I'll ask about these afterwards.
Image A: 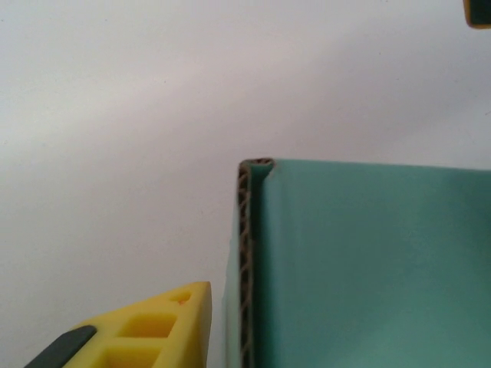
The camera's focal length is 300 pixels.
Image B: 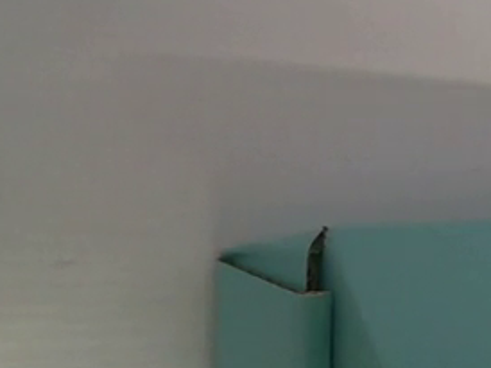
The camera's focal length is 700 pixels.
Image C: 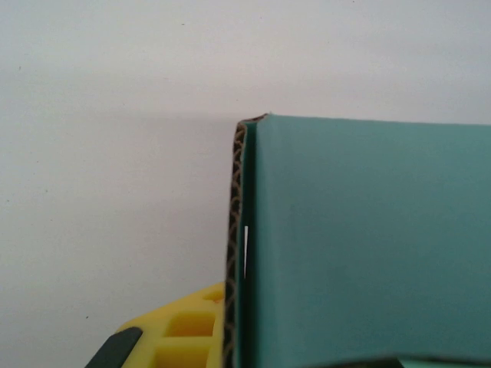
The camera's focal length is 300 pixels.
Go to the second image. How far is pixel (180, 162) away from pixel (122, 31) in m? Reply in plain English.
0.03m
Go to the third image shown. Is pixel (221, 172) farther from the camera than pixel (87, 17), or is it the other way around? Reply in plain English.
Pixel (87, 17) is further away.
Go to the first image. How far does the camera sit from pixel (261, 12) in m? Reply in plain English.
It's 0.24m away.
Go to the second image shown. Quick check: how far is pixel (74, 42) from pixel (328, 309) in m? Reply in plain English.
I'd say 0.07m.
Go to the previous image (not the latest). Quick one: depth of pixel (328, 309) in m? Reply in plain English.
Somewhere near 0.12m.
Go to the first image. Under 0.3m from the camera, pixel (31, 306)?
yes
